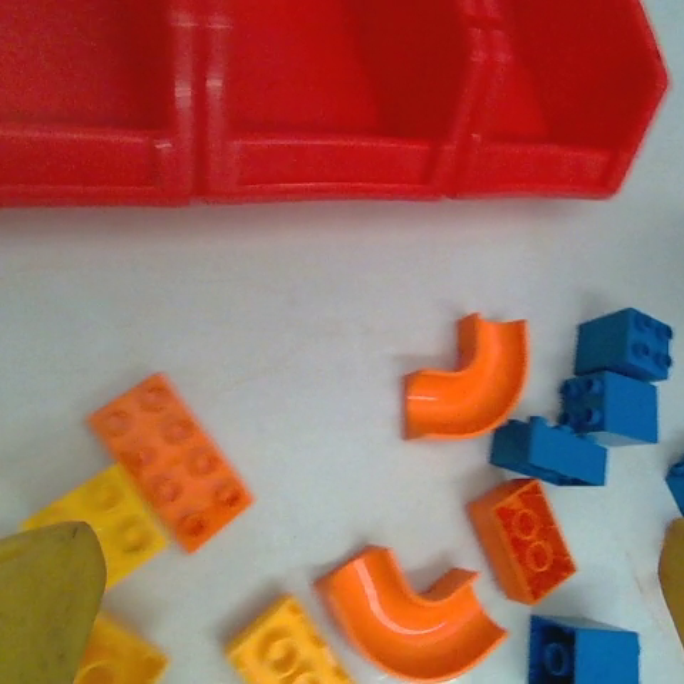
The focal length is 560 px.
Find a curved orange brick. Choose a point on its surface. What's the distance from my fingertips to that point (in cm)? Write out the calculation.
Where the fingertips would meet: pixel (380, 549), depth: about 9.4 cm
Curved orange brick: pixel (399, 643), depth: about 22.9 cm
Ahead = object depth - fingertip depth = 22.9 - 9.4 = 13.5 cm
Right of the fingertips: about 1.0 cm
Down from the fingertips: about 8.9 cm
Straight-line distance = sqrt(ahead^2 + right^2 + down^2) = sqrt(13.5^2 + 1.0^2 + 8.9^2) = 16.2 cm
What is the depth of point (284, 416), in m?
0.24
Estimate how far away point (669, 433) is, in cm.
34.3
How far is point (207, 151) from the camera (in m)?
0.21
